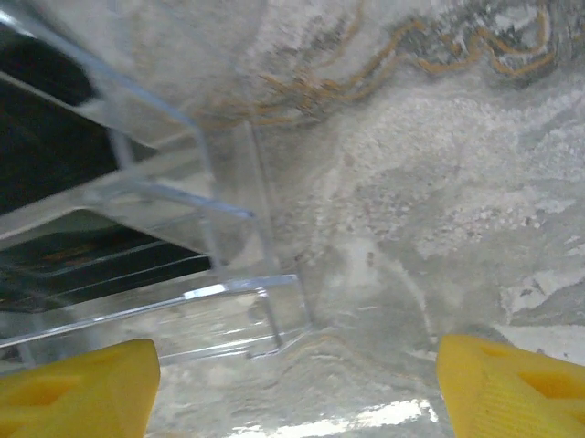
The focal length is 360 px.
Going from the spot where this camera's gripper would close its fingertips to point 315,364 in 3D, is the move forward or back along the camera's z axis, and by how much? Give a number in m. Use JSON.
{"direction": "forward", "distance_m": 0.039}

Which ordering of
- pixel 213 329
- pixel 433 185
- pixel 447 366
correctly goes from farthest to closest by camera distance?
pixel 213 329
pixel 433 185
pixel 447 366

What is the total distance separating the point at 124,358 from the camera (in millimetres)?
79

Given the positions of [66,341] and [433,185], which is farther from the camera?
[66,341]

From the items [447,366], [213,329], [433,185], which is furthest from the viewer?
[213,329]

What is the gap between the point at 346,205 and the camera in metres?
0.126

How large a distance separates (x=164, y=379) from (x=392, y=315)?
10.0cm

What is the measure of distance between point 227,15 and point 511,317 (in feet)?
0.482

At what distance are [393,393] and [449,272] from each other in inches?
1.87

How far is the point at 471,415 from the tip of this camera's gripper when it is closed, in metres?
0.042

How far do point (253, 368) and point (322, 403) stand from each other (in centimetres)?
2.9

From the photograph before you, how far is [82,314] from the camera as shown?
160mm

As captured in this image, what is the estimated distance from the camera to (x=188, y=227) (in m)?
0.087

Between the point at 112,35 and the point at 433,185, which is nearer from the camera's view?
the point at 433,185

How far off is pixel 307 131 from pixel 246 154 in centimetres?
2.5

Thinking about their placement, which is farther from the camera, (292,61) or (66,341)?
(66,341)

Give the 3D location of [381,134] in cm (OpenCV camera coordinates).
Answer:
(3.0, -2.9, 12.2)

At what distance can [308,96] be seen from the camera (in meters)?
0.128

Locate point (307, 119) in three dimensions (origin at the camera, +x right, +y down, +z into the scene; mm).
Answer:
(5, -36, 129)

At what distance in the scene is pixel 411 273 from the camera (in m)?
0.122

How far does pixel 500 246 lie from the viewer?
0.114 meters

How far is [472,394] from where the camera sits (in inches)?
3.05

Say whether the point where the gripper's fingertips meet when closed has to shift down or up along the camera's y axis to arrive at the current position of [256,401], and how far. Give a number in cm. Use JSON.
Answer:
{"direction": "down", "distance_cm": 3.6}

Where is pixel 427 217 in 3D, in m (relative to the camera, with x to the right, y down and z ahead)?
(0.045, -0.001, 0.119)

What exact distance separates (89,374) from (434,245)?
103 mm

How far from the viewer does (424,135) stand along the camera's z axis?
0.118 m

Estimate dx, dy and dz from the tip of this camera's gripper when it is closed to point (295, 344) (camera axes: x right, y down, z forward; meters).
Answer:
(0.000, 0.012, 0.041)
